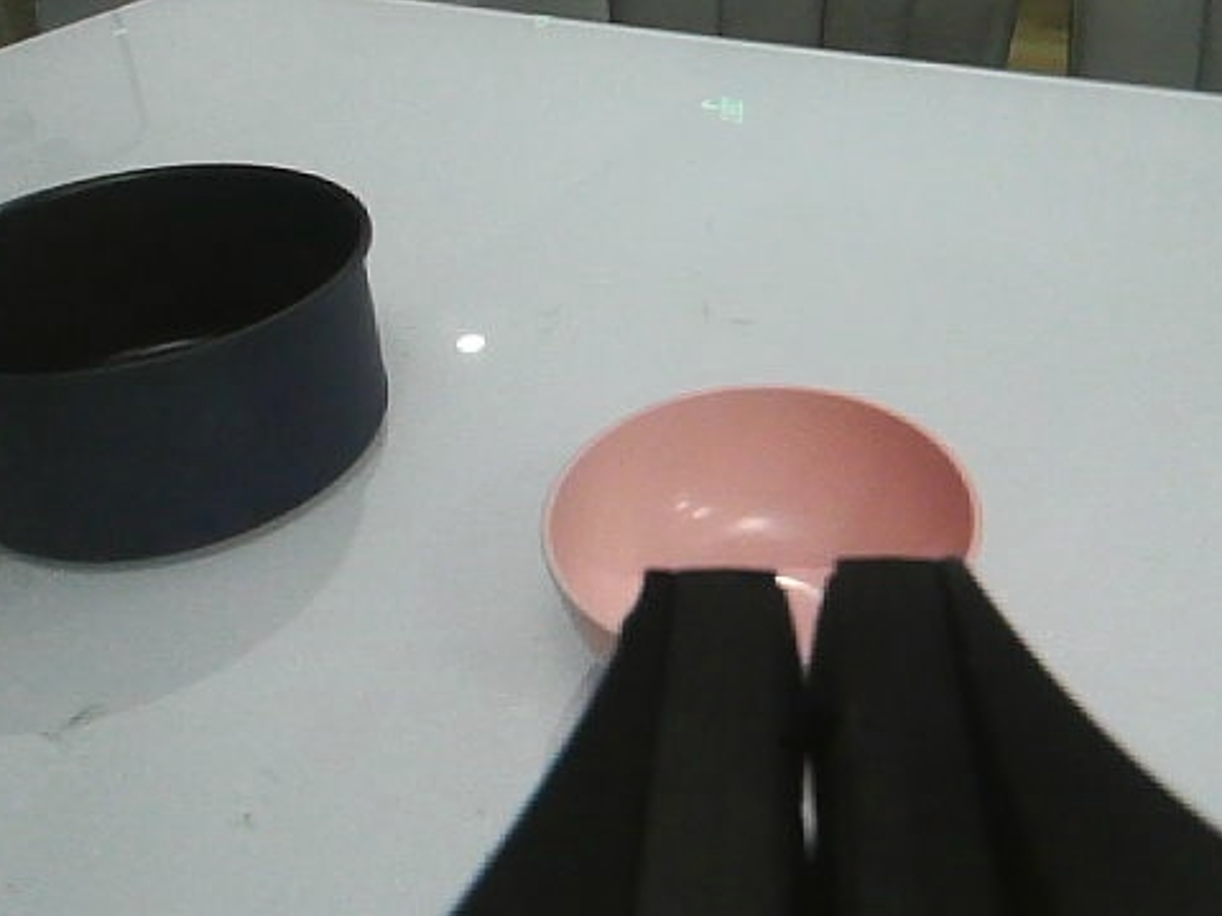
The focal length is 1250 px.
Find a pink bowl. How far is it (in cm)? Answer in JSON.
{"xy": [787, 483], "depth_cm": 44.0}
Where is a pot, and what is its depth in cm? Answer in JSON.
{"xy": [179, 376], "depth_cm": 41.8}
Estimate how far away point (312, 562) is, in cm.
45.1
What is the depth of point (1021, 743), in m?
0.086
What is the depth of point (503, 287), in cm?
62.5
